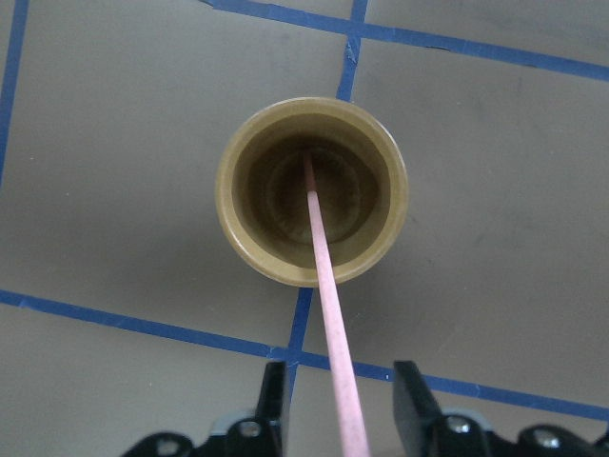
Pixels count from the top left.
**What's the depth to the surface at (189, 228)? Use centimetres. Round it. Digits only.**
32

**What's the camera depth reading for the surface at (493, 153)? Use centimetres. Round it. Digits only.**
31

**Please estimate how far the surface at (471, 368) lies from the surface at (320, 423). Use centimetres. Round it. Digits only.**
12

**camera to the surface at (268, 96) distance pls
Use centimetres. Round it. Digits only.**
31

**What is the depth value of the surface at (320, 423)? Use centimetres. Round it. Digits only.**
33

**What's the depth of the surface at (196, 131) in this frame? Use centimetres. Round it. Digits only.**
32

